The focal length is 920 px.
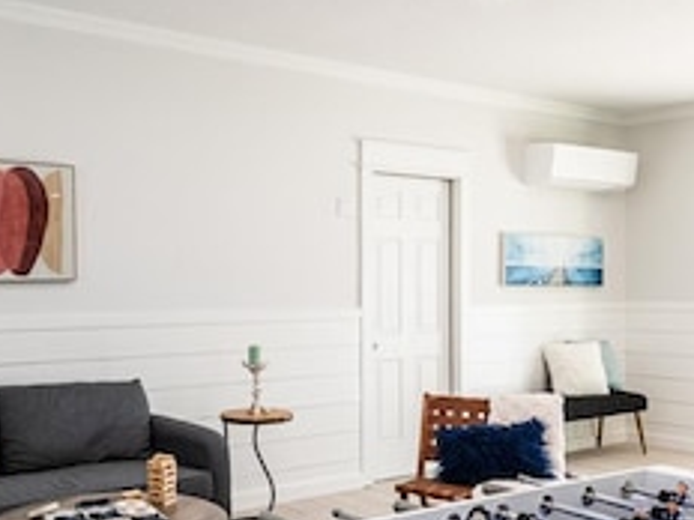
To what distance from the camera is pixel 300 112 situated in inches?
210

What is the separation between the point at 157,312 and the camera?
466 centimetres

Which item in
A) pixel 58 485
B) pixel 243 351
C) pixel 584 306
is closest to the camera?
pixel 58 485

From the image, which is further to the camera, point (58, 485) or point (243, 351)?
point (243, 351)

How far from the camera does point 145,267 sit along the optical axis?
15.2 ft

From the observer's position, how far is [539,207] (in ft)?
22.2

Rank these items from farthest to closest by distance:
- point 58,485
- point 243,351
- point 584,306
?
point 584,306 → point 243,351 → point 58,485

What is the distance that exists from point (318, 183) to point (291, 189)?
200 mm

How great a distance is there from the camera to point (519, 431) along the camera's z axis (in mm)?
4108

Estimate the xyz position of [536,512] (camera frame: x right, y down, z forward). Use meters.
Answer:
(0.48, 0.65, 2.38)

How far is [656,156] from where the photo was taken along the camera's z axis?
7.23 metres

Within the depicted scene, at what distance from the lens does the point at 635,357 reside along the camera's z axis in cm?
734

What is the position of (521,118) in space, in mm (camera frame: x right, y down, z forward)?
(1202, -983, 6655)

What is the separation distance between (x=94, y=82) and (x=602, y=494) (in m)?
3.14

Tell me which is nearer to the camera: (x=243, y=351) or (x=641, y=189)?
(x=243, y=351)

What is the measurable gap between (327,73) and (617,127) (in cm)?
290

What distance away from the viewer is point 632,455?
6.81 metres

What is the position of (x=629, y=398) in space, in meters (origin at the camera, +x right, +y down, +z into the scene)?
(1.98, 1.00, 6.69)

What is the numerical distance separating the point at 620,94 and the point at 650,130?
2.68 feet

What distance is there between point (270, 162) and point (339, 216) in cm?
58

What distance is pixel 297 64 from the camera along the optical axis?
5292 mm

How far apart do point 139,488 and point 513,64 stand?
3.40 m
